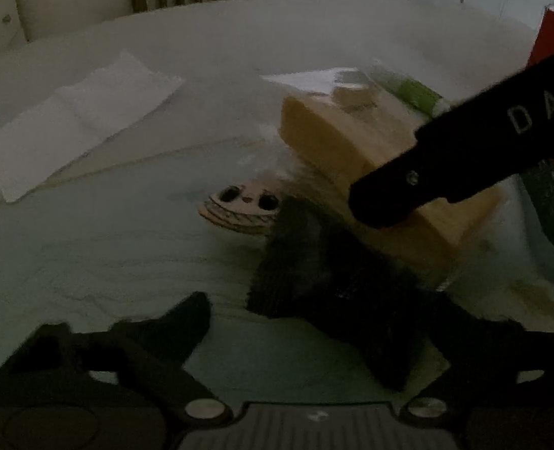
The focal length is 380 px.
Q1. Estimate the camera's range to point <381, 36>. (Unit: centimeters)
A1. That's 36.8 centimeters.

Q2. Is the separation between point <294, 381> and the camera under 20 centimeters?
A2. Yes.

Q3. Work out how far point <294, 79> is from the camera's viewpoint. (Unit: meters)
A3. Point <294, 79> sits about 0.294 meters away.

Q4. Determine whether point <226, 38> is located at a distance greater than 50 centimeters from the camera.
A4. No.

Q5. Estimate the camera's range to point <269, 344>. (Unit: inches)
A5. Somewhere near 6.2 inches.

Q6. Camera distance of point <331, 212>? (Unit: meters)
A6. That's 0.150 meters.

